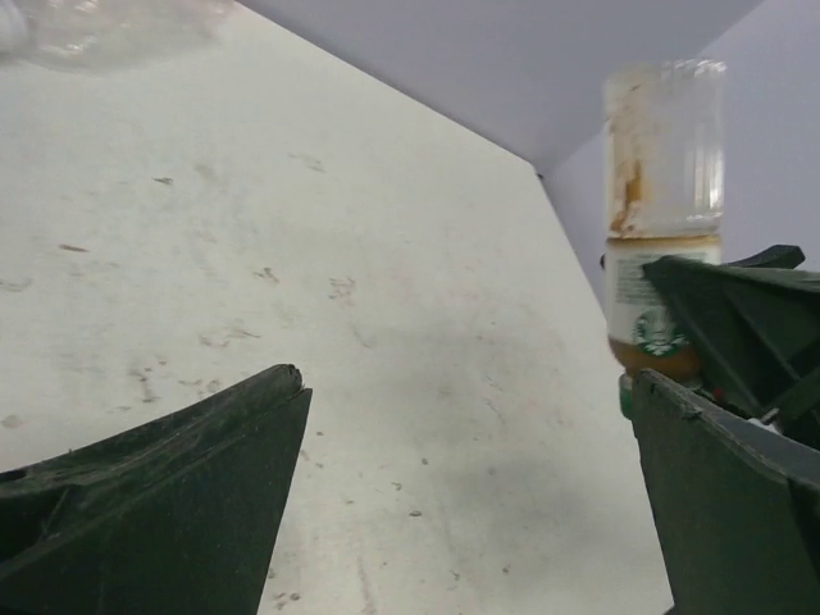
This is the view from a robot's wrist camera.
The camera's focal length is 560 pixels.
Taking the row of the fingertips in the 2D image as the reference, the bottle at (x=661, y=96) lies above it.
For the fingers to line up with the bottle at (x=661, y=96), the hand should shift 80 mm right.
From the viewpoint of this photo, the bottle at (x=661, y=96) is 238 mm away.
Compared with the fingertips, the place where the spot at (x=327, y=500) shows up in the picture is lower.
